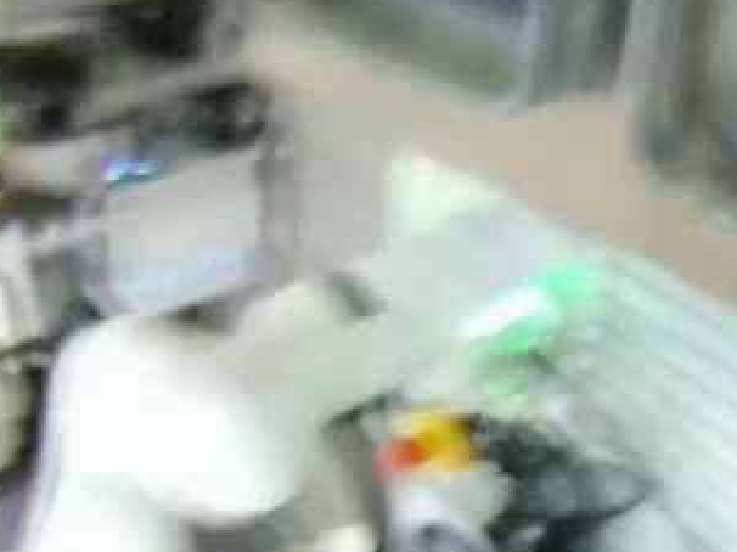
- Are the camera and the spot at (249,220) separated by more than 4.5 meters?
- no
- Relative to the camera, is the spot at (239,198) farther off than the spot at (626,329)?
- yes
- Find the distance between the spot at (259,171) and the camera.
- 2.57 meters
- Compare the depth of the spot at (546,237) and the spot at (164,25). Which is farther?
- the spot at (164,25)
- How far is the spot at (597,198) from me, looking through this camera?
- 0.54 meters
